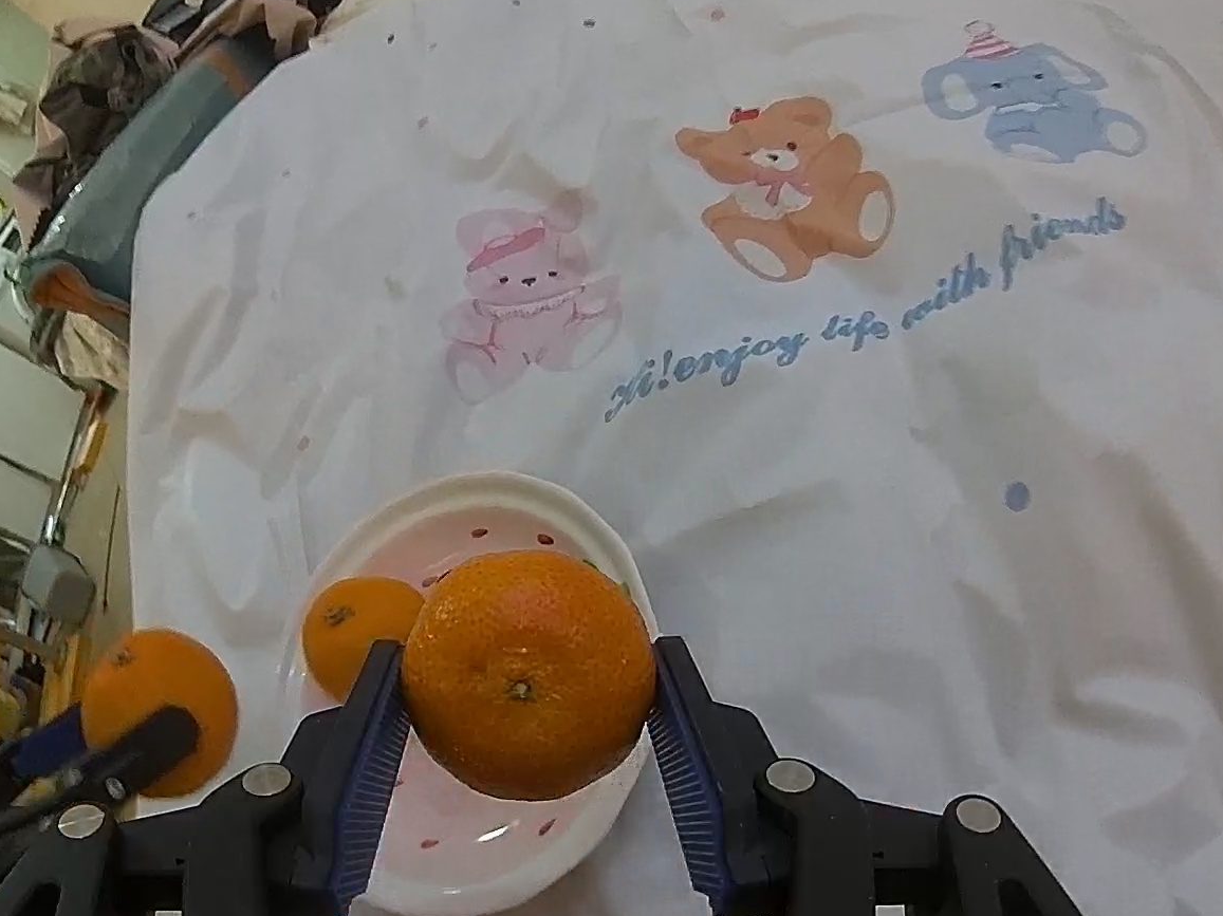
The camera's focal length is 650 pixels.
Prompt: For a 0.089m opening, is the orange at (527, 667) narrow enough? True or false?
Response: true

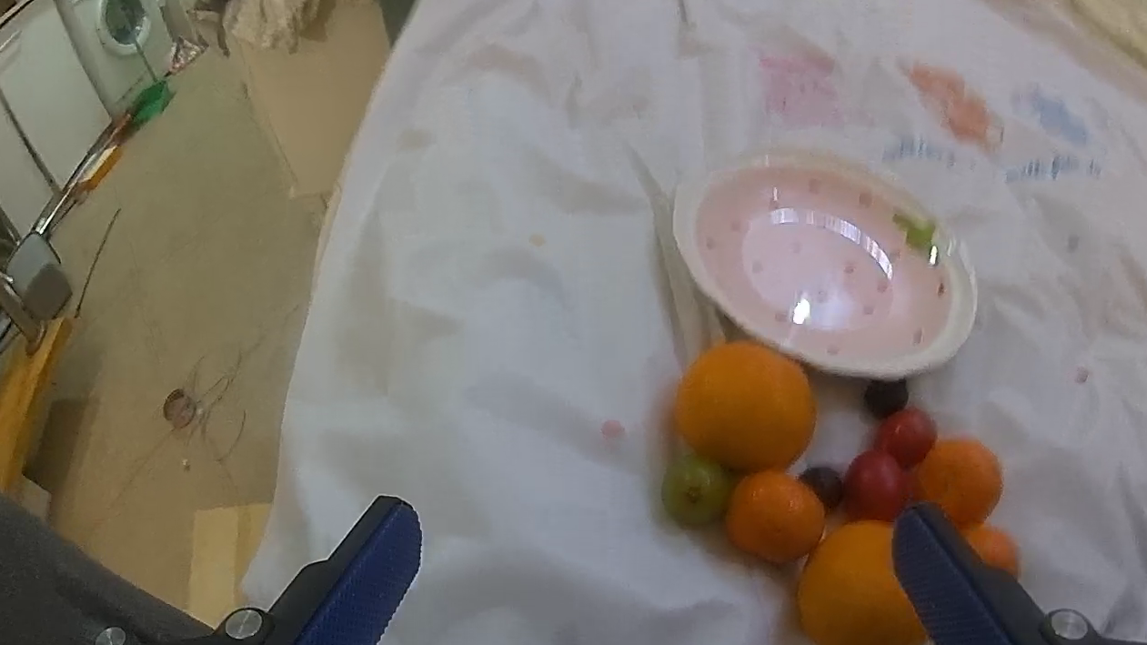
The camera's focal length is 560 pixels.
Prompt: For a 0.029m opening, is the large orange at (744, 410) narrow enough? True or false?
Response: false

